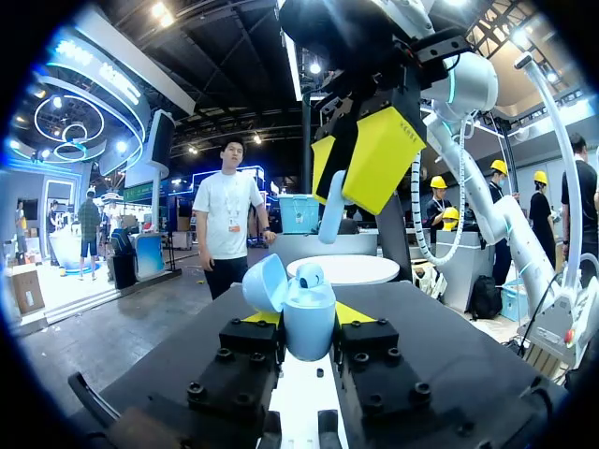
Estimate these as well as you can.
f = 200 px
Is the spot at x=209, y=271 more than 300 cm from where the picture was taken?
No.
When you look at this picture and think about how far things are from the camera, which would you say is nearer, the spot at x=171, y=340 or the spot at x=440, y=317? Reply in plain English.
The spot at x=171, y=340 is in front.
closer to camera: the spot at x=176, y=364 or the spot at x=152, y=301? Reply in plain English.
The spot at x=176, y=364, it seems.
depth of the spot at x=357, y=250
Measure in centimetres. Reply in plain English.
Maybe 142.0 cm.
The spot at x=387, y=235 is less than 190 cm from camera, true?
Yes.
